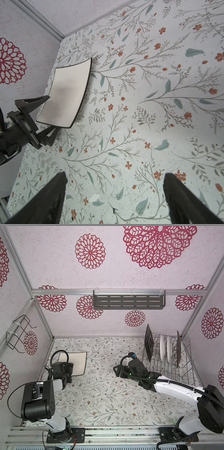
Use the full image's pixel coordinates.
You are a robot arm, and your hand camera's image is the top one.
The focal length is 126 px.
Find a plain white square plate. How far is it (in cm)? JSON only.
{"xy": [69, 92], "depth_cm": 43.1}
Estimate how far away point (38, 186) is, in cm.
39.2
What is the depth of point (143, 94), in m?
0.279
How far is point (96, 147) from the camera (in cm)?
31.0
